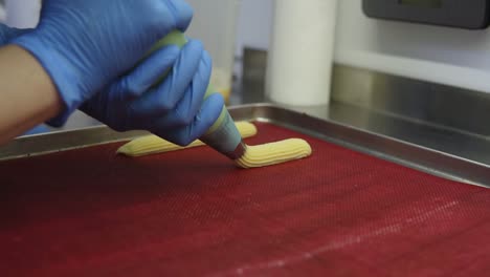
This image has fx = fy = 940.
Operator: What is the maximum extent of the piped yellow dough strip at (168, 146)? [cm]
Robot: 13.8 centimeters
Operator: How much is the distance from the piped yellow dough strip at (168, 146) to the piping bag at (224, 122)? [cm]
Robot: 12.1 centimeters
